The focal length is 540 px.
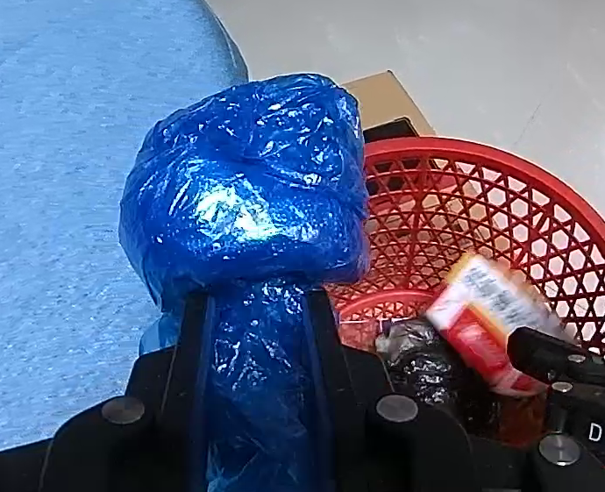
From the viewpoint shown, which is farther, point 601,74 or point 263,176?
point 601,74

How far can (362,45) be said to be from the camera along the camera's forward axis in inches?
47.71

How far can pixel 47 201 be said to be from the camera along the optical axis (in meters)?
0.253

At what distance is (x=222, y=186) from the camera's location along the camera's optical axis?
0.111 meters

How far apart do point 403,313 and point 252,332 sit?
0.311m

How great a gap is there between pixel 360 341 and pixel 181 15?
26.3 cm

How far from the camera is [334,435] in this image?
0.079m

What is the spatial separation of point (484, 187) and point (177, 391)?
0.282 meters

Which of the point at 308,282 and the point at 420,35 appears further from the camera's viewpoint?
the point at 420,35

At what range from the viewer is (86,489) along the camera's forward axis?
0.061 metres

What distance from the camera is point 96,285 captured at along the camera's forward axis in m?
0.228

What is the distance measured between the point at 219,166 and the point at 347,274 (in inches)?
1.44

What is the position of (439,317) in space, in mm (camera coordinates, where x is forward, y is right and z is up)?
(326, 85, -46)

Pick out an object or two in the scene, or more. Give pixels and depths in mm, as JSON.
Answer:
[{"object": "crumpled blue plastic bag", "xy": [245, 191], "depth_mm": 111}, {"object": "basket", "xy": [539, 198], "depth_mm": 318}, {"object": "carton", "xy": [487, 313], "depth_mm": 306}]

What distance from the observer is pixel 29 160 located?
0.268 m

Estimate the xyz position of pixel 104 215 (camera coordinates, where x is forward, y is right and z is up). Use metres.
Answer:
(0.246, -0.095, 0.013)

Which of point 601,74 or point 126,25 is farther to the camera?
point 601,74

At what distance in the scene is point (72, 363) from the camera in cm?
20.8
